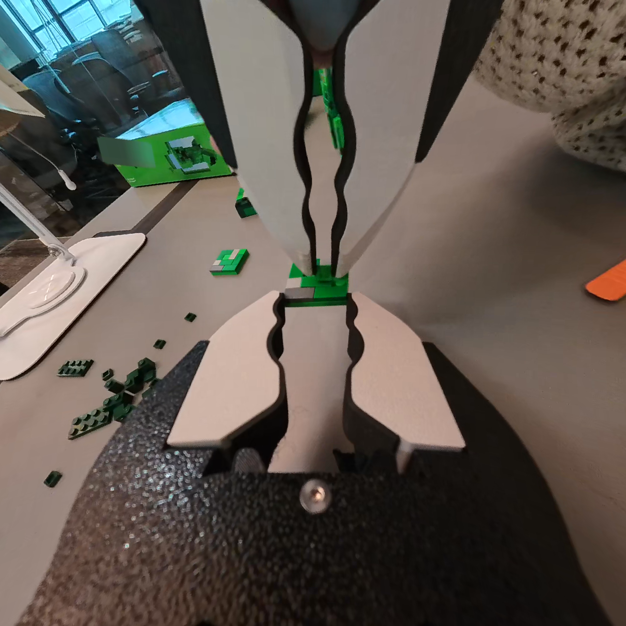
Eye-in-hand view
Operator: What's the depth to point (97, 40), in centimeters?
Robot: 289.7 centimeters
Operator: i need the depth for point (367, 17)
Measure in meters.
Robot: 0.069 meters
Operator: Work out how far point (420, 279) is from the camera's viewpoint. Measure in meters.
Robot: 0.203 meters
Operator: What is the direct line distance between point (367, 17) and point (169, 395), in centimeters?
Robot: 11.4 centimeters
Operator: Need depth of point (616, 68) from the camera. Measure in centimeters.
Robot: 14.9 centimeters
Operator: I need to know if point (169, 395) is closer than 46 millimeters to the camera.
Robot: no
